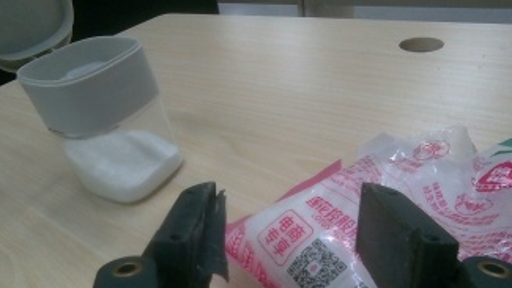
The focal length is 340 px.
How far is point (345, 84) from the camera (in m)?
0.363
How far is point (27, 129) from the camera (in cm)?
40.0
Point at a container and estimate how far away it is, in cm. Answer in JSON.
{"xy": [85, 79], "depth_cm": 20.1}
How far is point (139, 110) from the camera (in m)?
0.236
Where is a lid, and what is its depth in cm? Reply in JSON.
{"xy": [14, 25], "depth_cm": 23.8}
